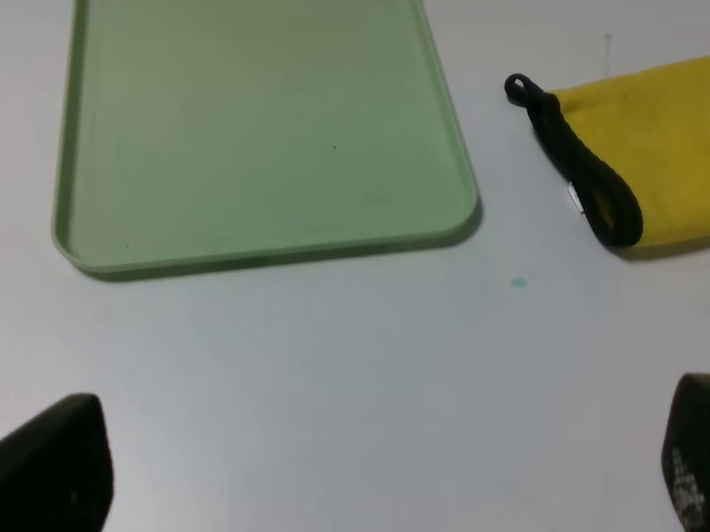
So how far away from us is the tray at x=266, y=254 in this picture in m? Reply in plain English. Answer: The picture puts the tray at x=266, y=254 at a depth of 0.414 m.
Kindly provide the distance between the tray at x=266, y=254 and the spot at pixel x=408, y=68. Use m. Reply in plain English. Answer: The vector from the tray at x=266, y=254 to the spot at pixel x=408, y=68 has a length of 0.196 m.
quick check: the spot at pixel x=42, y=362 or the spot at pixel x=122, y=42 closer to cam? Reply in plain English. Answer: Of the spot at pixel x=42, y=362 and the spot at pixel x=122, y=42, the shallower in depth is the spot at pixel x=42, y=362.
Which is further off, the spot at pixel x=7, y=471 or the spot at pixel x=165, y=100? Reply in plain English. Answer: Given the spot at pixel x=7, y=471 and the spot at pixel x=165, y=100, the farther one from the lens is the spot at pixel x=165, y=100.
